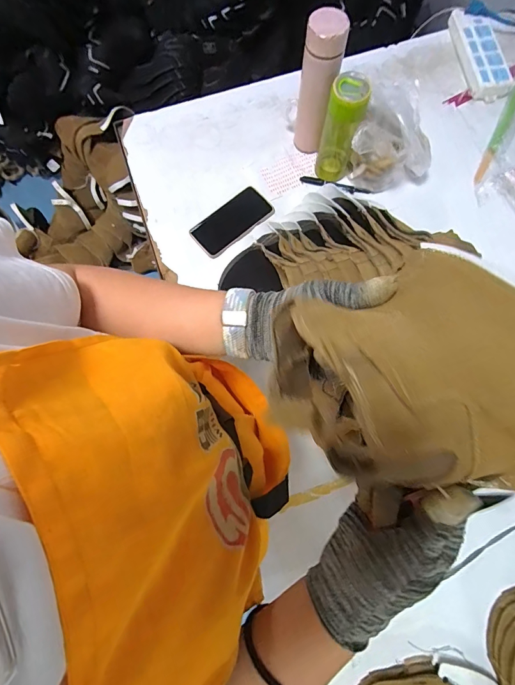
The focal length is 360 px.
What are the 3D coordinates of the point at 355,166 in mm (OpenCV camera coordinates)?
(200, -361, 749)

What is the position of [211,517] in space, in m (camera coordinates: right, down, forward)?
(-0.035, 0.133, 0.275)

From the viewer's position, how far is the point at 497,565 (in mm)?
580

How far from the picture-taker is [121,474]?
205 millimetres

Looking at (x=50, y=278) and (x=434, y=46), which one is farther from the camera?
(x=434, y=46)

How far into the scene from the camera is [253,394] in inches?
18.90

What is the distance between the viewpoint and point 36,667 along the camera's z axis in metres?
0.142

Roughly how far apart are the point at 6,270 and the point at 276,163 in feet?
2.141

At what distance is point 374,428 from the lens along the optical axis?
163mm

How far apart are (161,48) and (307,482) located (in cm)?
148.8

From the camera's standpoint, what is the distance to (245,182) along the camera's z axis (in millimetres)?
759

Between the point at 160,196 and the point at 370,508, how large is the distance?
70.2cm

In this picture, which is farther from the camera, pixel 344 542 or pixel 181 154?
pixel 181 154

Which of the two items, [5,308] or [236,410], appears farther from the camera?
[236,410]

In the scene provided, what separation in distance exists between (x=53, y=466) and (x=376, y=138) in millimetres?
731

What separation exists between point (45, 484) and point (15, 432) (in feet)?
0.093

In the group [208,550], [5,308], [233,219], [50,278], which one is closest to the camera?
[5,308]

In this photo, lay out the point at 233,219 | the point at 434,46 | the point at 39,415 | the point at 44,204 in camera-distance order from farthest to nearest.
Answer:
1. the point at 44,204
2. the point at 434,46
3. the point at 233,219
4. the point at 39,415

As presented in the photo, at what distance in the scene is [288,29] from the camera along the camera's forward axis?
4.722ft

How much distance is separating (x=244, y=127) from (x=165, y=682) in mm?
903

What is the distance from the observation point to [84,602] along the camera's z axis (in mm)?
165

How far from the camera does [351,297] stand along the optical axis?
0.929ft

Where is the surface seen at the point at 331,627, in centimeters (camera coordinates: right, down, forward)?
(5.2, 19.9, 25.3)
